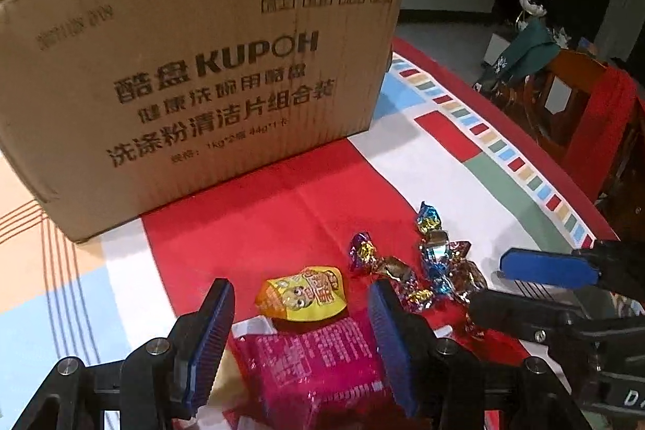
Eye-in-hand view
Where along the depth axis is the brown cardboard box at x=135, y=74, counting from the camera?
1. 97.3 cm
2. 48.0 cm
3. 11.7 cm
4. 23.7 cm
3. 11.7 cm
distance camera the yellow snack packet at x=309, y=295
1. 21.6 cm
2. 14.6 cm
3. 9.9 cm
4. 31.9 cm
2. 14.6 cm
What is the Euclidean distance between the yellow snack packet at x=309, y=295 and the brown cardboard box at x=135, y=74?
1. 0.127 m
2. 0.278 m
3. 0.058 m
1. 0.127 m
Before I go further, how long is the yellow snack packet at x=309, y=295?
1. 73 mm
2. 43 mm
2. 43 mm
